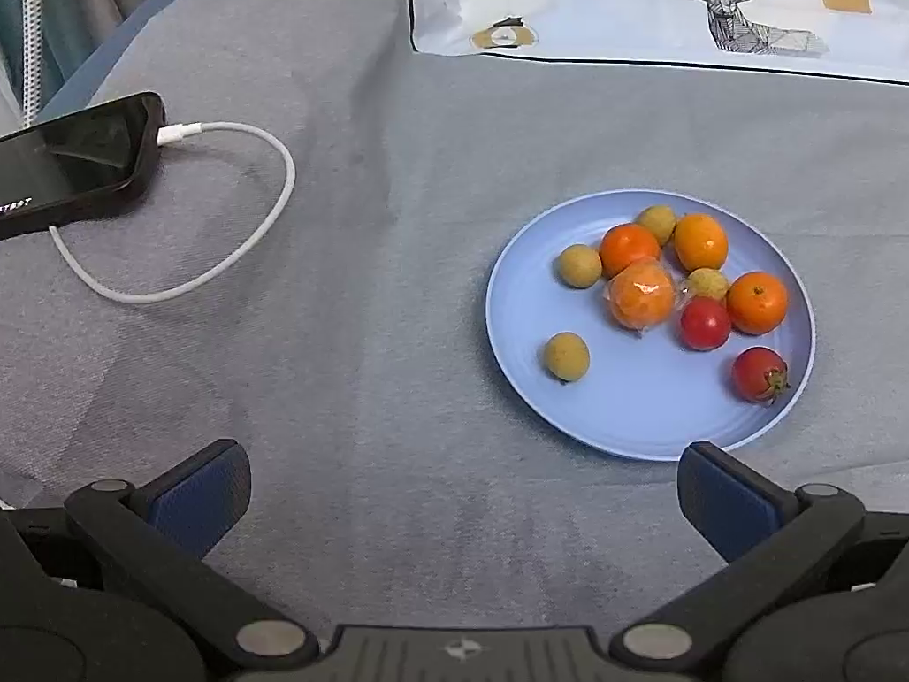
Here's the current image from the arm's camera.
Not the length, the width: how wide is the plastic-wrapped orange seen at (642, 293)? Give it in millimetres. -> 41 mm
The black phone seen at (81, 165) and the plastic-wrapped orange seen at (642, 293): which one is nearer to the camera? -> the black phone
